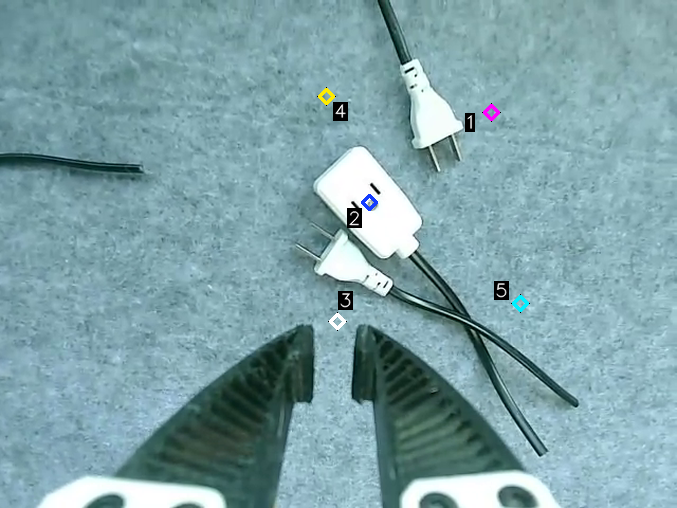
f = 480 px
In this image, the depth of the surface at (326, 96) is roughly 0.232 meters.
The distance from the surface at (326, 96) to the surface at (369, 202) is 0.057 meters.
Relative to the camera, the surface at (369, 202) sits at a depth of 0.222 meters.
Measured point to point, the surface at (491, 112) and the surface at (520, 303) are 0.102 meters apart.
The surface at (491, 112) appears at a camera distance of 0.244 meters.
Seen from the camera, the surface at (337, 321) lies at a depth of 0.248 meters.
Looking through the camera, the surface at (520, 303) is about 0.259 meters away.
